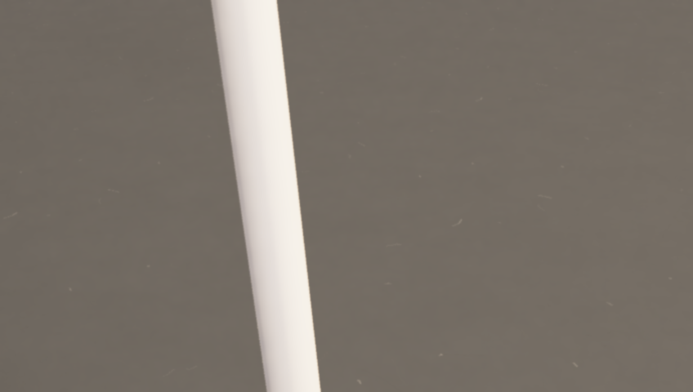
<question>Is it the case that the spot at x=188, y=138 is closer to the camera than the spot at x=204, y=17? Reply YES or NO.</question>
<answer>YES.</answer>
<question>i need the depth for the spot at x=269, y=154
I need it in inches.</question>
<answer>Around 8.8 in.</answer>
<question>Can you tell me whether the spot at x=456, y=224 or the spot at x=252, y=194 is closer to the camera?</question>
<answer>The spot at x=252, y=194.</answer>
